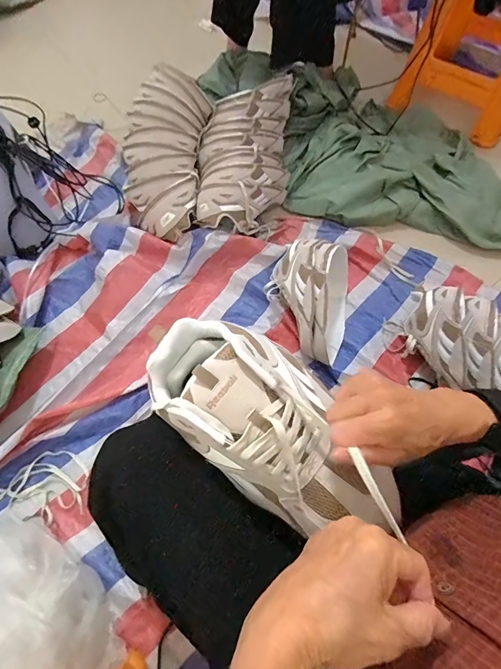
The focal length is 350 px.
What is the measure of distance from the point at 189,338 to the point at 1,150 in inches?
28.52

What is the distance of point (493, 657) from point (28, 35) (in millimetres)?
2104

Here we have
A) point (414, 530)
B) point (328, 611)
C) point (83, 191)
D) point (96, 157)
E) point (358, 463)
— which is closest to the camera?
point (328, 611)

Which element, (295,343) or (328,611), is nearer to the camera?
(328,611)

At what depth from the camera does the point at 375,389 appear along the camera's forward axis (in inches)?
11.25

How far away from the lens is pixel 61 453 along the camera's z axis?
689 mm

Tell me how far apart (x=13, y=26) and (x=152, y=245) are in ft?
4.10

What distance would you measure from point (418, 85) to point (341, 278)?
2.387 ft

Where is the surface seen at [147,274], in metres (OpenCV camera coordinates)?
(-0.253, -0.147, 0.869)

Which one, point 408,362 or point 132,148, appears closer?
point 408,362

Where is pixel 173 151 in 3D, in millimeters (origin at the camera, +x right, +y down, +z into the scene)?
(-187, -447, 859)

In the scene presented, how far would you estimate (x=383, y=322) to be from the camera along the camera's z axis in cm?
81.8

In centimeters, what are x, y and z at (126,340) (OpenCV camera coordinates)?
(-27.0, 1.3, 76.4)

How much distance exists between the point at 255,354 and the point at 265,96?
0.85 meters

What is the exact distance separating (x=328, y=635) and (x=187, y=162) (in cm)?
92.2

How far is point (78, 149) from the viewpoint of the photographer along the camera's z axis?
106.7 cm

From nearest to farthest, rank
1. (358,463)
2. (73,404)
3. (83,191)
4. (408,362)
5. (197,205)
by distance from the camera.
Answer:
(358,463) < (73,404) < (408,362) < (197,205) < (83,191)

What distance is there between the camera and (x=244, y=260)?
0.87 meters

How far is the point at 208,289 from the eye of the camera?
867 mm

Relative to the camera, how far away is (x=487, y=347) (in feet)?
2.04

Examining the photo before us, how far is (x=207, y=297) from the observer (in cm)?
86.9

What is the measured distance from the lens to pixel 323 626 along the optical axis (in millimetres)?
182

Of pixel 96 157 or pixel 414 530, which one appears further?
pixel 96 157
